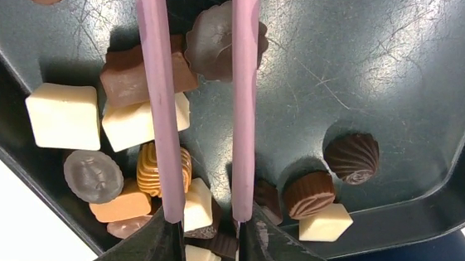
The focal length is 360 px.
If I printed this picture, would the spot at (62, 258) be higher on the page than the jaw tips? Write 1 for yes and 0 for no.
0.
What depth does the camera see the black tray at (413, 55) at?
About 16.0 cm.
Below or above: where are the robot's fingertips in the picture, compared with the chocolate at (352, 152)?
Below.
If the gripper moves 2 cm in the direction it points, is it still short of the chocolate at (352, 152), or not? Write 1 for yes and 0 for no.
1
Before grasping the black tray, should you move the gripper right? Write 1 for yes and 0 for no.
1
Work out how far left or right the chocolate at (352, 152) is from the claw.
Right 7.5 cm.
